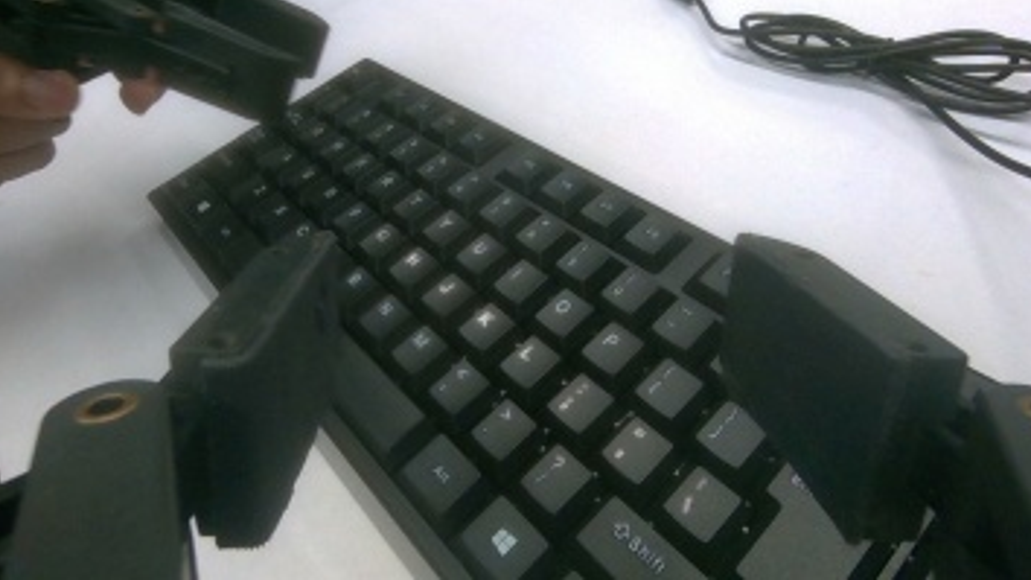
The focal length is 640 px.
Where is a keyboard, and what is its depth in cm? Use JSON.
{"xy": [546, 438], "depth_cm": 16.7}
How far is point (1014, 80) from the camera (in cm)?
25.2
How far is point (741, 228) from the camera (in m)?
0.228
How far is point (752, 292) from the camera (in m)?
0.092
